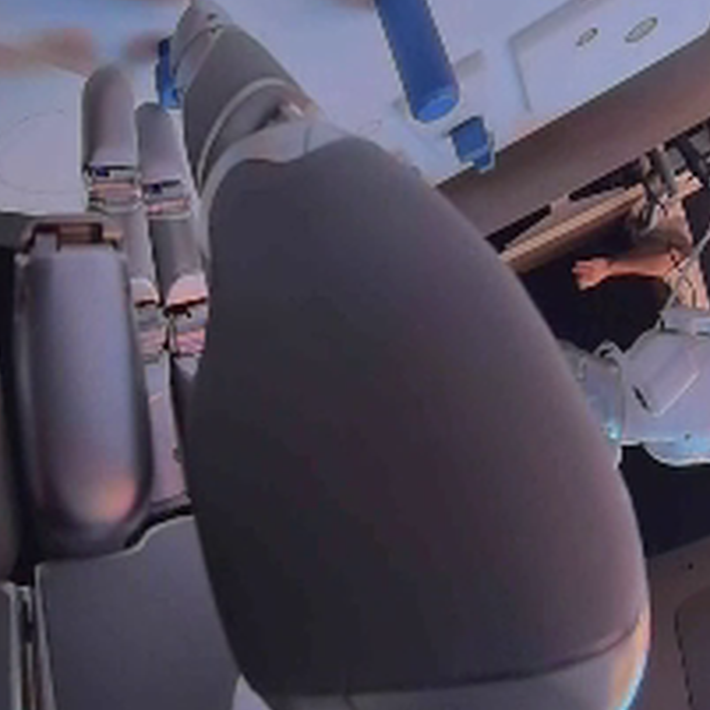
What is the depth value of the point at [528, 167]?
Depth: 0.464 meters.

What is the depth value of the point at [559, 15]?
Depth: 0.200 meters.

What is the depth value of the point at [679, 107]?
Depth: 0.474 meters.

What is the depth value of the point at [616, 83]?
Depth: 0.318 meters.

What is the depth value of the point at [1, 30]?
Depth: 0.099 meters.

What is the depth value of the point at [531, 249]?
Depth: 1.946 meters.

